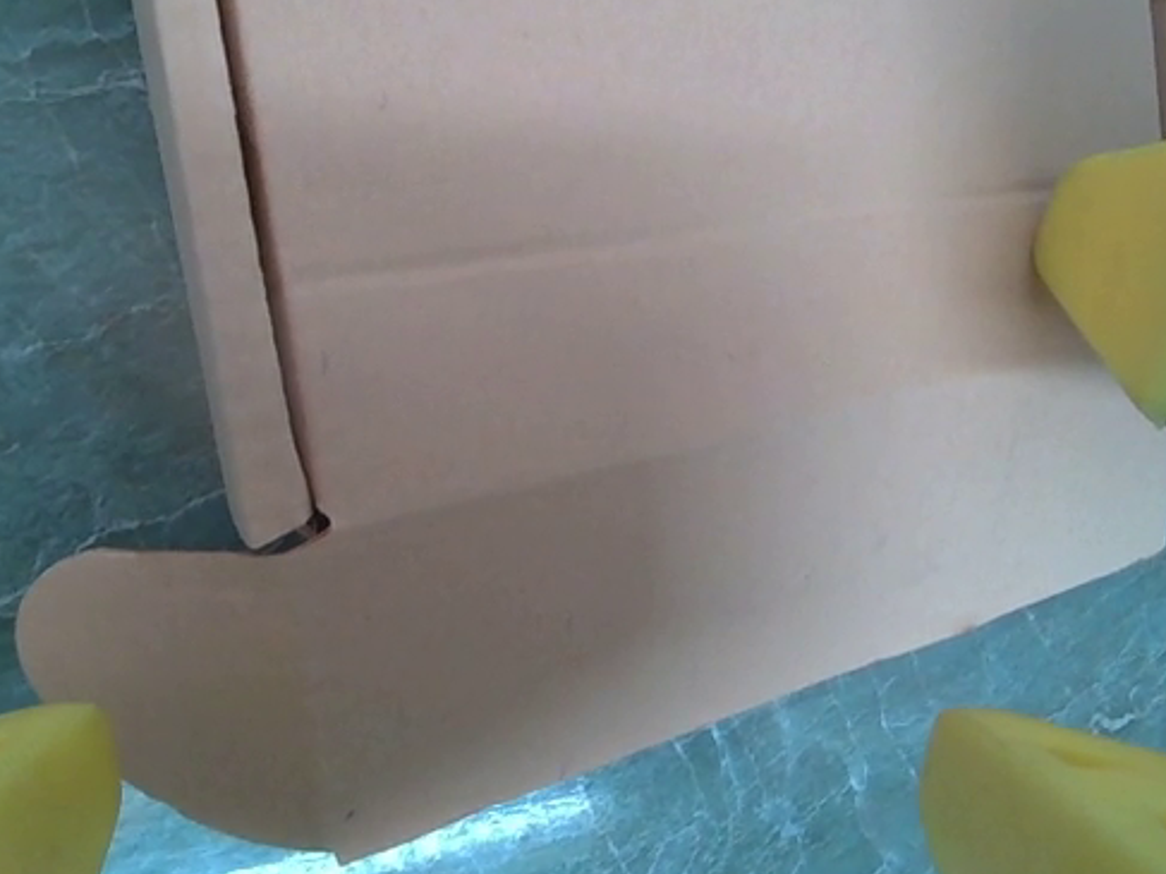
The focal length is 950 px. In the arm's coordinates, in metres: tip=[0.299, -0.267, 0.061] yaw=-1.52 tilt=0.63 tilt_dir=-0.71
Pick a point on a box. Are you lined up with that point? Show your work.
Box: pixel (616, 164)
Spot straight below the gripper: (490, 732)
Offset right in the picture ~ 0.013 m
Offset up in the picture ~ 0.059 m
Picture right, in the arm's axes = (cos(yaw), sin(yaw)) = (cos(-1.52), sin(-1.52)) = (0.051, -0.999)
Picture up, in the arm's axes = (-sin(yaw), cos(yaw)) = (0.999, 0.051)
Move = offset right * picture right + offset up * picture up = 0.013 * (0.051, -0.999) + 0.059 * (0.999, 0.051) = (0.060, -0.010) m
Goal = tip + move = (0.299, -0.267) + (0.060, -0.010) = (0.359, -0.277) m
Length of the move = sqrt(0.060**2 + (-0.010)**2) = 0.061 m
Lined up (within 0.02 m)? 0.061 >= 0.02, so no
